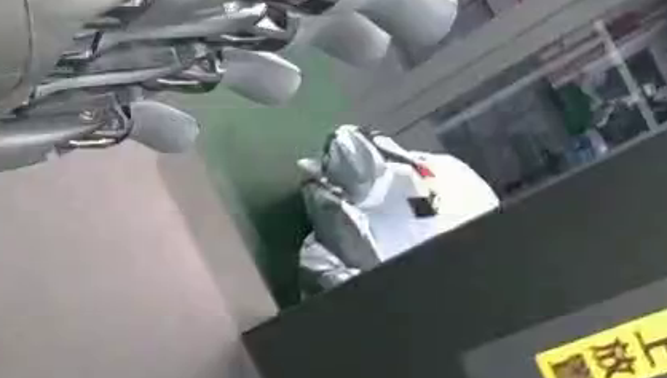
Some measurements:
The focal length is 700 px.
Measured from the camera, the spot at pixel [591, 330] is 29.3 cm away.
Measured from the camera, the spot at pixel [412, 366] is 32.3 cm away.
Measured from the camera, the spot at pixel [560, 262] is 29.6 cm away.
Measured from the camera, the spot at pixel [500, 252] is 30.5 cm away.
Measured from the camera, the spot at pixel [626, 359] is 28.9 cm away.
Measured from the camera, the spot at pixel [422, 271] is 32.0 cm away.
